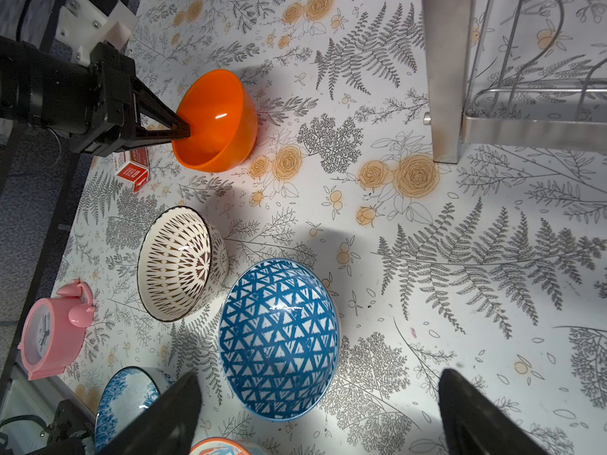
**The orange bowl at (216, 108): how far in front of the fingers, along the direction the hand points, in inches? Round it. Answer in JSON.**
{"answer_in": 12}

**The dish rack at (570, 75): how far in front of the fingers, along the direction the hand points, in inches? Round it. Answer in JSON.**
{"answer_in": 7}

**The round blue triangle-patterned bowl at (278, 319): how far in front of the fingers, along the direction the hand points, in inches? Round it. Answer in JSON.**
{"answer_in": 5}

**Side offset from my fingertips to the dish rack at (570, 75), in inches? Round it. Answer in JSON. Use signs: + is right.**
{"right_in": 8}

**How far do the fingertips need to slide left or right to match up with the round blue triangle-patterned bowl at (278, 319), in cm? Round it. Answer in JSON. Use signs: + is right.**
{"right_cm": -4}

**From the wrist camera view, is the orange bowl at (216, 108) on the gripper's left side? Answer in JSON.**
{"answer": true}

